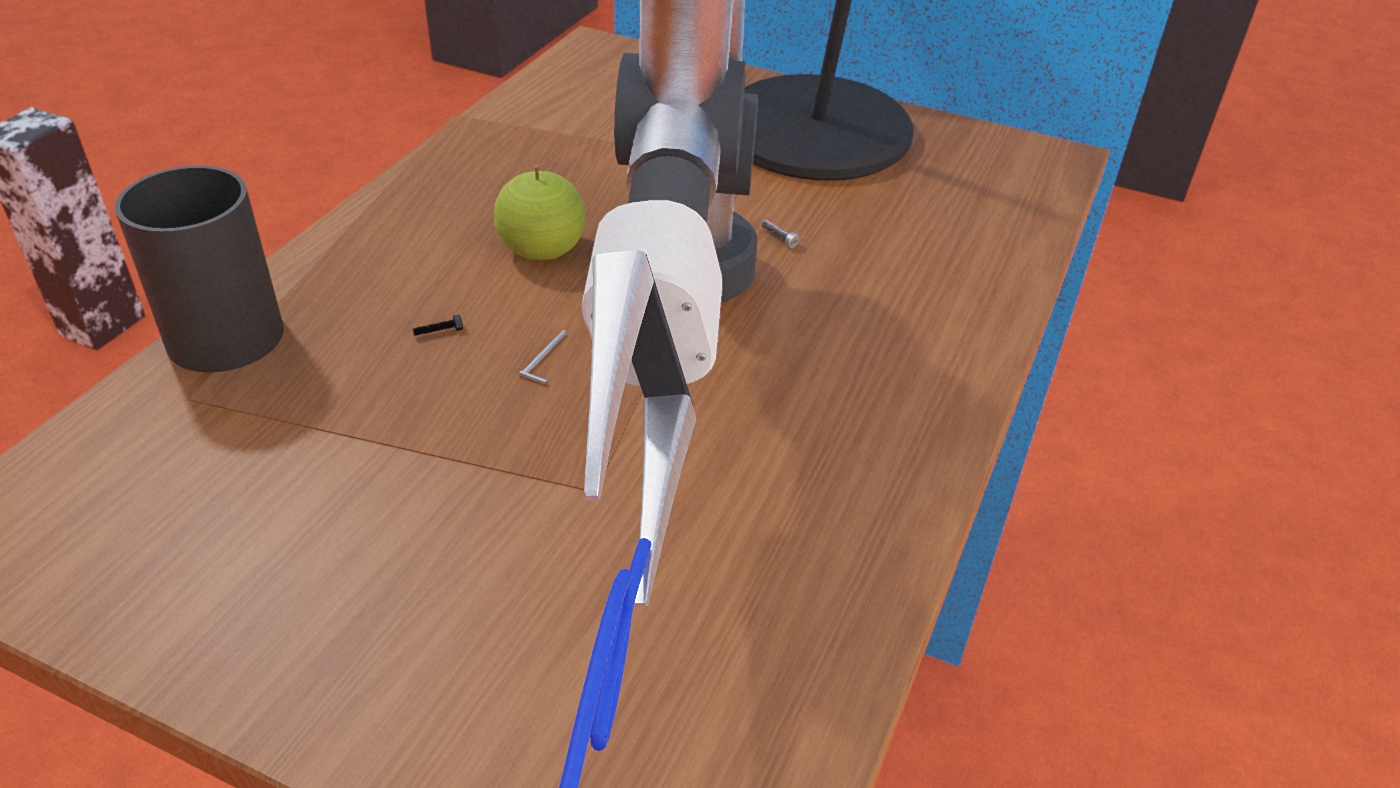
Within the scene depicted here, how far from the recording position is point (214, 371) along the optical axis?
0.707 m

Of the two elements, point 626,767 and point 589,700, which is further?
point 626,767

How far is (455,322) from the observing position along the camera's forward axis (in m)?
0.741

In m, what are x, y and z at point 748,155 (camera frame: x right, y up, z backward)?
(0.031, 0.150, -0.705)

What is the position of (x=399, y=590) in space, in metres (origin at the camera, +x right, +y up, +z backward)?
(-0.157, -0.103, -0.585)

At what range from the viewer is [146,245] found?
25.40 inches

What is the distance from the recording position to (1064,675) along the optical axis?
5.268ft

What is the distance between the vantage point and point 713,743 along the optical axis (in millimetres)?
525

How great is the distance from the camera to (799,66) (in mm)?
1148

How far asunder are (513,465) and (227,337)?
0.667 feet

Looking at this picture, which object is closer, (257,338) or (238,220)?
(238,220)

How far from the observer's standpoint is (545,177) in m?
0.784

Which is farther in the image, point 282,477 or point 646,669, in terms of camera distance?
point 282,477

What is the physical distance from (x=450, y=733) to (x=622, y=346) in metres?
0.206

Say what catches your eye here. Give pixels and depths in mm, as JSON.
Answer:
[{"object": "mug", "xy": [201, 266], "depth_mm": 657}]

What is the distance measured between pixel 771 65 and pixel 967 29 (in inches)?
8.21

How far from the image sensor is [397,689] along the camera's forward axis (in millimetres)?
541

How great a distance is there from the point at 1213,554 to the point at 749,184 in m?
1.385
